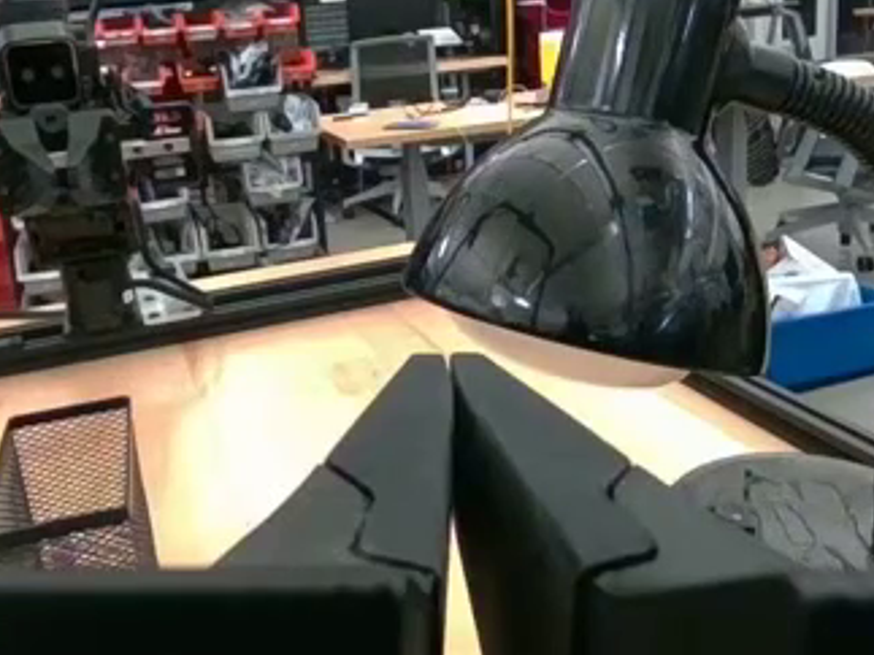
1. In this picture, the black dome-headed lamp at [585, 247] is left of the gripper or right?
right
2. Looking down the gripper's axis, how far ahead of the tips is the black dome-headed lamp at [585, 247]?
0.144 metres
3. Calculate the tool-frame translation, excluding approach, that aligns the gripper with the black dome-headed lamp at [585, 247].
right: 0.055 metres, down: 0.036 metres
